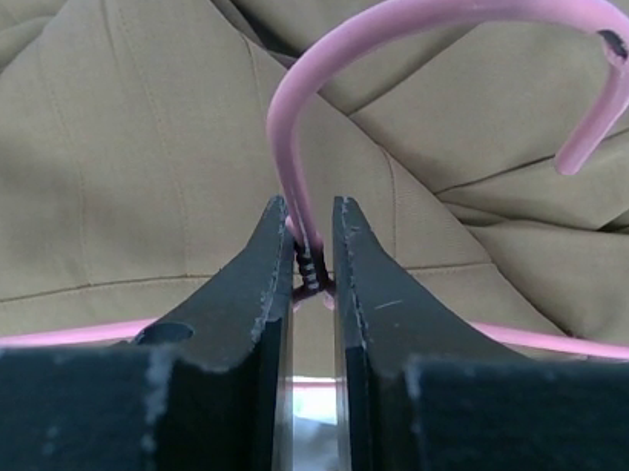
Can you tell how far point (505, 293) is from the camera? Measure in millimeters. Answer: 258 mm
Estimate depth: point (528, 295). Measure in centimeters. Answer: 26.5 cm
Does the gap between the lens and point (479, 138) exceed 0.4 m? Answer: Nope
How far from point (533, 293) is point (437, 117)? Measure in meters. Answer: 0.089 m
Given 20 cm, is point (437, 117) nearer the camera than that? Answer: Nope
